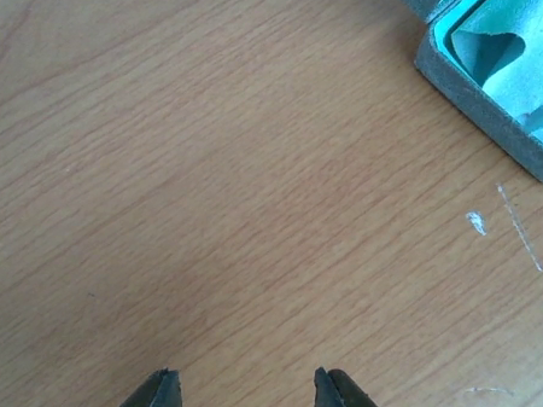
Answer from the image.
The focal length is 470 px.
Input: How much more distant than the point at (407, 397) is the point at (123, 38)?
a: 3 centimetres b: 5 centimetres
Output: a
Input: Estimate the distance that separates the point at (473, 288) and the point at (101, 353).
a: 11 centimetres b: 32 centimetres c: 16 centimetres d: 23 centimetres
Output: a
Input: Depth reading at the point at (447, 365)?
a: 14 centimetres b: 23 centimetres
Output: a
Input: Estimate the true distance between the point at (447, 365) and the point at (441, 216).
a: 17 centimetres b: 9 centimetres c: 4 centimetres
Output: c
